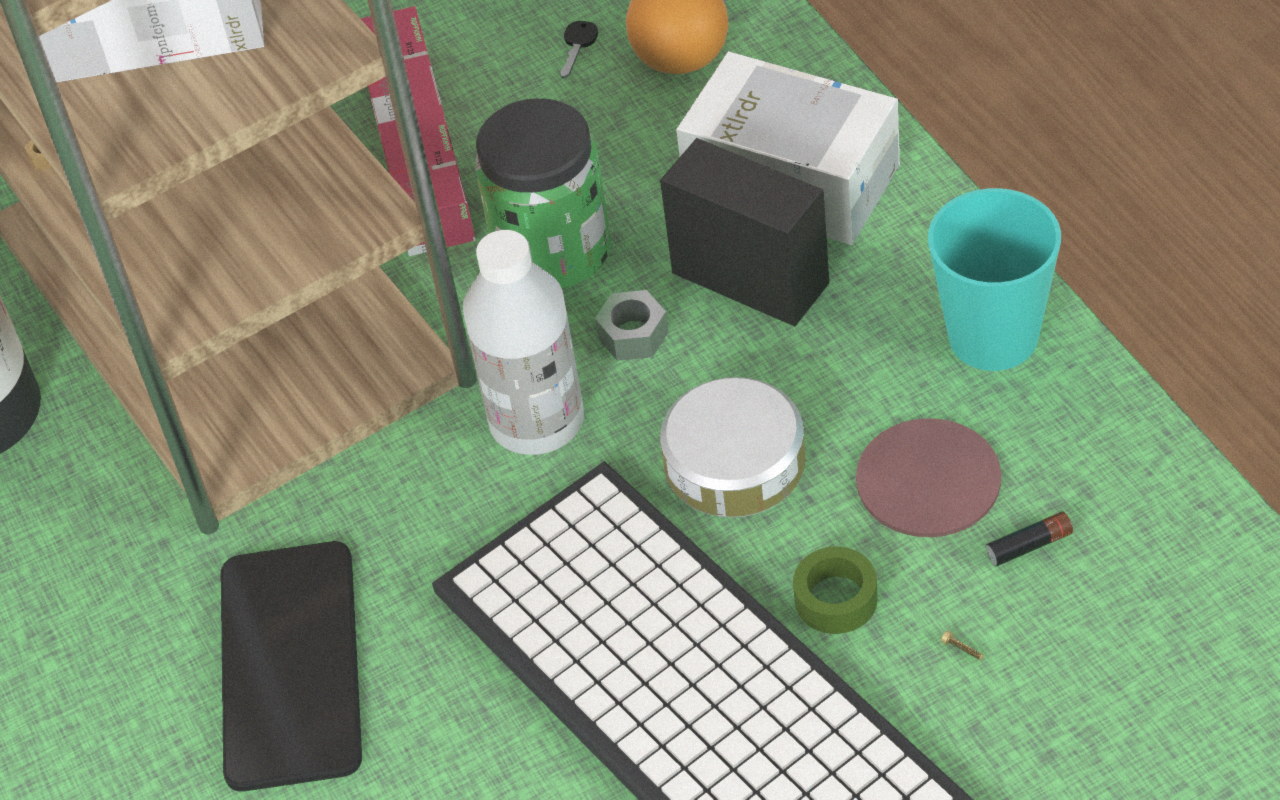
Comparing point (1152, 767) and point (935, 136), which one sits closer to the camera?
point (1152, 767)

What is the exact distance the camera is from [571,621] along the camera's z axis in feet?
5.016

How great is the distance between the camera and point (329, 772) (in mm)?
1492

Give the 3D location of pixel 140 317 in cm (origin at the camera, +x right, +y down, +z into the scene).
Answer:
(-27.3, -4.5, 146.6)

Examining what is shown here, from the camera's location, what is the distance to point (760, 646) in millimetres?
1506

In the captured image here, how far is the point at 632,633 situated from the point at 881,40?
153.8 cm

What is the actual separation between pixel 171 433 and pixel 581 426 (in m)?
0.254

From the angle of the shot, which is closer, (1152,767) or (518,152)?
(1152,767)

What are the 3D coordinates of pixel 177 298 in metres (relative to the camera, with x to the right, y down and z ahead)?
(-0.265, -0.058, 1.537)

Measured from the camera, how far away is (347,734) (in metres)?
1.506

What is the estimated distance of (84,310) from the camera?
1721mm

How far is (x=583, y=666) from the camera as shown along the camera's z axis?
59.54 inches

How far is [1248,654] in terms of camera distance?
1.491m

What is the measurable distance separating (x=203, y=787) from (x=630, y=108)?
0.567m

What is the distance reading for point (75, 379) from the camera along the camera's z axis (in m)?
1.704

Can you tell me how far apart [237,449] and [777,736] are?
0.392 meters

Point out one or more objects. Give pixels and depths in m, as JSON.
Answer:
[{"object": "coaster", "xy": [928, 477], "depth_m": 1.585}, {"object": "battery", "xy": [1029, 538], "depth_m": 1.539}]

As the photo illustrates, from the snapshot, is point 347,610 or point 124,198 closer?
point 124,198
